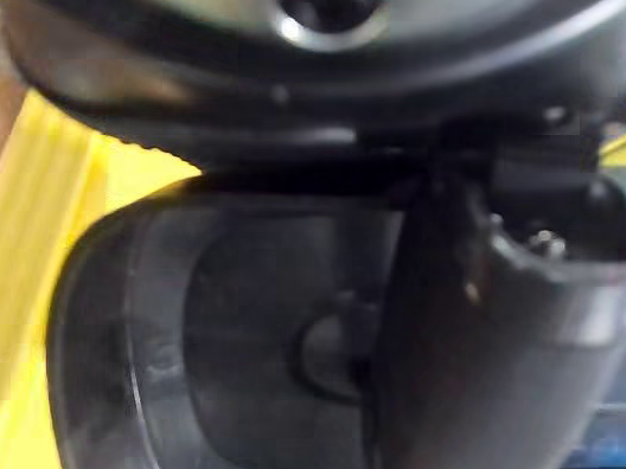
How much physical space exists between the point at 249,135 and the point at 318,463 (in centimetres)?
10.5

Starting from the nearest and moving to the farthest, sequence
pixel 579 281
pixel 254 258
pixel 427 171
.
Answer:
pixel 579 281, pixel 427 171, pixel 254 258

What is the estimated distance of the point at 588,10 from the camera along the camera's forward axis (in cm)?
4.0

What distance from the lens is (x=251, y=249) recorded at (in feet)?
0.29

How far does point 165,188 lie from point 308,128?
42mm

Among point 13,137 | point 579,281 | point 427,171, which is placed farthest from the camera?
point 13,137

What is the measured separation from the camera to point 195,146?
0.06m

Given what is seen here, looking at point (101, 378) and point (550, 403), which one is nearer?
point (550, 403)

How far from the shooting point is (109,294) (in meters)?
0.10

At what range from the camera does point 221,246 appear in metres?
0.09

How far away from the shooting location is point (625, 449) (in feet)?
0.39

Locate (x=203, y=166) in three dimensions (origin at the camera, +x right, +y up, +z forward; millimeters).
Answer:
(-21, 13, 71)

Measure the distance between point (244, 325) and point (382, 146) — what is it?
0.06 metres

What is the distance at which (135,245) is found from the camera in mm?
91

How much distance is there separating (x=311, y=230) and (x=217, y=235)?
0.079ft

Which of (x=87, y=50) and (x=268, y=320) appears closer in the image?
(x=87, y=50)

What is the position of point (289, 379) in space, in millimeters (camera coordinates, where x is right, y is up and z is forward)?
(-7, -42, 102)

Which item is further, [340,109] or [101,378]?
[101,378]

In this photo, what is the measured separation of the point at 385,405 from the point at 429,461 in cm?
1.2

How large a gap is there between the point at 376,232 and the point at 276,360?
0.05 meters

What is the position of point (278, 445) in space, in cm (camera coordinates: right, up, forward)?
(-1.1, -6.7, 11.0)

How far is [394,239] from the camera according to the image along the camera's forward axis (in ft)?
0.27

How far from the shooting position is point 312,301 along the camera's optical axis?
9.3cm
